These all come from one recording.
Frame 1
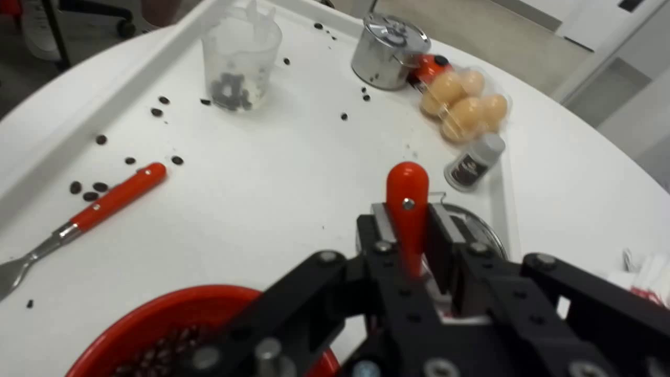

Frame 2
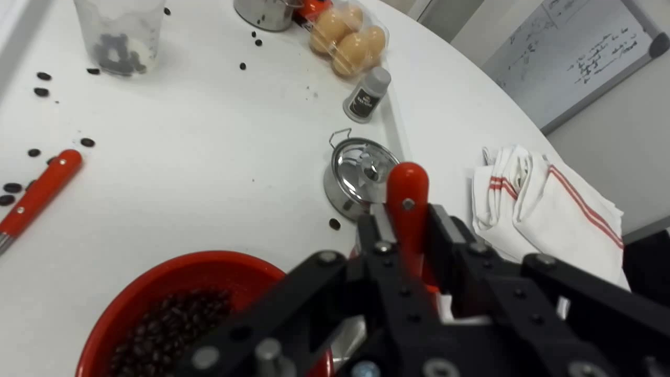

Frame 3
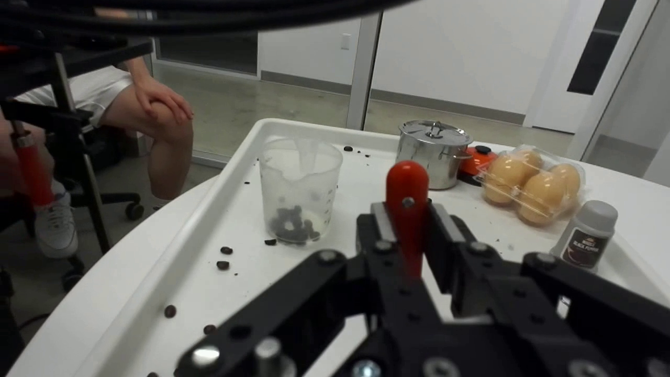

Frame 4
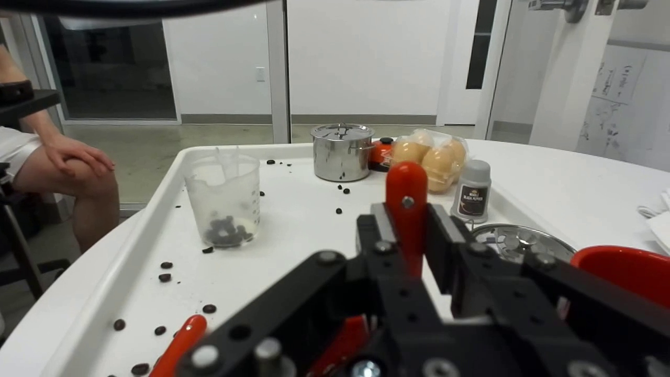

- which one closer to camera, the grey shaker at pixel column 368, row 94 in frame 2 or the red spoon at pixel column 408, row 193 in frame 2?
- The red spoon.
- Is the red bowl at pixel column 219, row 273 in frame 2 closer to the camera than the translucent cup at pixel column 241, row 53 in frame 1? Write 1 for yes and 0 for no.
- 1
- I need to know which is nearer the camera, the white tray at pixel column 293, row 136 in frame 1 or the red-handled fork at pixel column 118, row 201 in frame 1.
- The red-handled fork.
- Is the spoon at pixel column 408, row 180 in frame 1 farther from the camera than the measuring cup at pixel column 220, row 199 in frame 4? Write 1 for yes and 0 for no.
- 0
